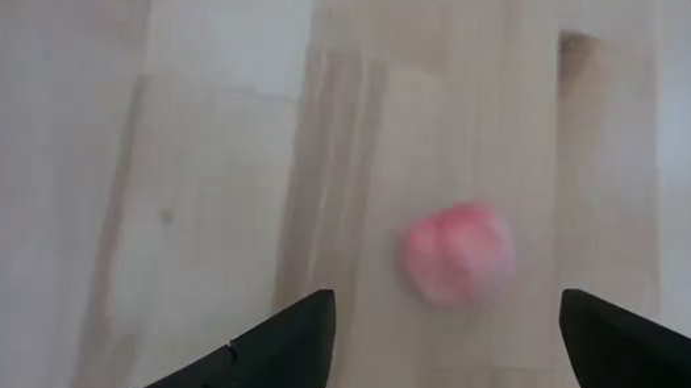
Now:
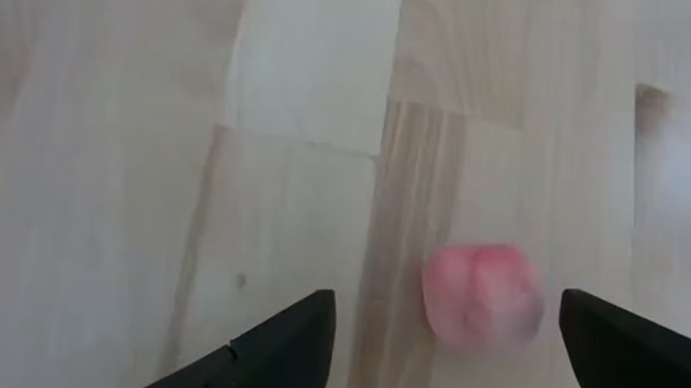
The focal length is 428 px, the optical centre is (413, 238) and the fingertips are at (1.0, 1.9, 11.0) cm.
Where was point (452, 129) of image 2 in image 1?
[372, 76]
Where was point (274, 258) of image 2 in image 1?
[198, 194]
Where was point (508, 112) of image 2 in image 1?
[428, 58]
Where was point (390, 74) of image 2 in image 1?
[310, 22]
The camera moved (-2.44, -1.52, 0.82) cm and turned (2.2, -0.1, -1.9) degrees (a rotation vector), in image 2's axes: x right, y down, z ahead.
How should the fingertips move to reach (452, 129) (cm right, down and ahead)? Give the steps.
Same point in image 1: (372, 76)
Lens distortion: small
Corrected for the turn = (372, 76) rotated by (-2.2, 0.1, 1.9) degrees = (378, 93)
Shift in x = 378 - 452 = -74 px
Pixels from centre = 378 - 413 = -35 px
Depth = (focal length × move right - pixels from centre × move ahead) / shift = (428 × (-2.44) - (-35) × 0.82) / (-74) = (-1044.32 - (-28.7)) / (-74) = -1015.62 / (-74) = 13.7 cm
Right of the camera = (x - centre x) × depth / focal length = (452 - 413) × 13.7 / 428 = 1.2 cm
Down from the camera = (y - centre y) × depth / focal length = (129 - 238) × 13.7 / 428 = -3.5 cm
From the fingertips = (right, down, depth) - fingertips = (1.2, -3.5, 13.7) - (1.0, 1.9, 11.0) = (0.2, -5.4, 2.7) cm
Between the fingers? no
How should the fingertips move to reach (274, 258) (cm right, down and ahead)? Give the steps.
Same point in image 1: (198, 194)
Lens distortion: small
Corrected for the turn = (198, 194) rotated by (-2.2, 0.1, 1.9) degrees = (201, 204)
Shift in x = 201 - 274 = -73 px
Pixels from centre = 201 - 413 = -212 px
Depth = (focal length × move right - pixels from centre × move ahead) / shift = (428 × (-2.44) - (-212) × 0.82) / (-73) = (-1044.32 - (-173.84)) / (-73) = -870.48 / (-73) = 11.9 cm
Right of the camera = (x - centre x) × depth / focal length = (274 - 413) × 11.9 / 428 = -3.9 cm
Down from the camera = (y - centre y) × depth / focal length = (258 - 238) × 11.9 / 428 = 0.6 cm
From the fingertips = (right, down, depth) - fingertips = (-3.9, 0.6, 11.9) - (1.0, 1.9, 11.0) = (-4.9, -1.3, 0.9) cm
Between the fingers? maybe
